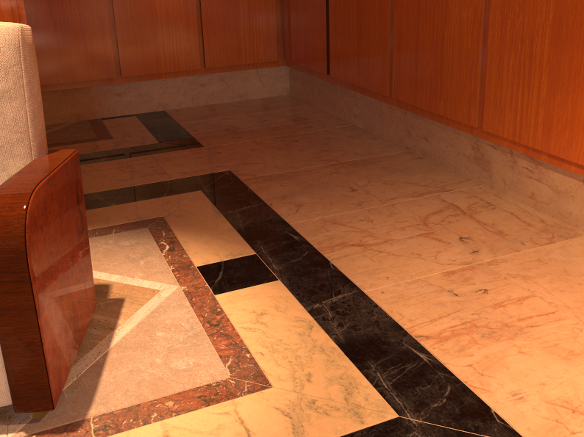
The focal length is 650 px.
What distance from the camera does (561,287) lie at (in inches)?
89.1

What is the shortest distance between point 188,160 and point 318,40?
141 cm

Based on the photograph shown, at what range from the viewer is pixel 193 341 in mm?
2033

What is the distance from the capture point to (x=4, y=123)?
1.83 m

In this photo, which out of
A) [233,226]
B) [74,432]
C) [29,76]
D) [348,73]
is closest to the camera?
[74,432]

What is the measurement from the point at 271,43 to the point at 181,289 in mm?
3118

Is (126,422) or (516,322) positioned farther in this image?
(516,322)

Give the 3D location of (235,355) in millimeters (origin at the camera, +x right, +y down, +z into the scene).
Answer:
(-166, 402, 1962)

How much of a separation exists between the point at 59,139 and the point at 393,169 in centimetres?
221

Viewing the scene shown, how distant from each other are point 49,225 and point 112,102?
3.22 m

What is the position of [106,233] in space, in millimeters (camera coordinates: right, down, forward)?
(-799, 62, 2812)

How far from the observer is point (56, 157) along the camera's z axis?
1.90m

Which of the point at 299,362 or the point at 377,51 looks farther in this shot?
the point at 377,51

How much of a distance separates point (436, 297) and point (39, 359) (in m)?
1.26

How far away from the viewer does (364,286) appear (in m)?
2.32

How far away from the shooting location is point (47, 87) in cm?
449

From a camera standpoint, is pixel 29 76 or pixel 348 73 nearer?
pixel 29 76

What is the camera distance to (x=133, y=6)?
4493 mm

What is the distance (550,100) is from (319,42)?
2162 mm

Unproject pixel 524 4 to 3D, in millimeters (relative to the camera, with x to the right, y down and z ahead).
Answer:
(960, -881, 2633)

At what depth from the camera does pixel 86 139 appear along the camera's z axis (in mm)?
4215

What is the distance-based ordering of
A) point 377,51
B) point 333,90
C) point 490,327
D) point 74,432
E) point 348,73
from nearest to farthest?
point 74,432 → point 490,327 → point 377,51 → point 348,73 → point 333,90

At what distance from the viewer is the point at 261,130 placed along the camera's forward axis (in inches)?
168
